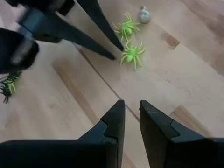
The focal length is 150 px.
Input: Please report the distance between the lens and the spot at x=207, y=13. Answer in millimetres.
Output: I'd estimate 143 mm.
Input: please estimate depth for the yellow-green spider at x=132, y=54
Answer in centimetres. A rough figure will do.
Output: I'd say 17 cm.
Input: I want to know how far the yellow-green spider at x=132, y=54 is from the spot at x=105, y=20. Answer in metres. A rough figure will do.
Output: Straight line: 0.05 m.
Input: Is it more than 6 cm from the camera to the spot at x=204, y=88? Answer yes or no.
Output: Yes
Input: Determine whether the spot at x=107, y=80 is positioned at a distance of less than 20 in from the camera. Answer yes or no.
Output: Yes
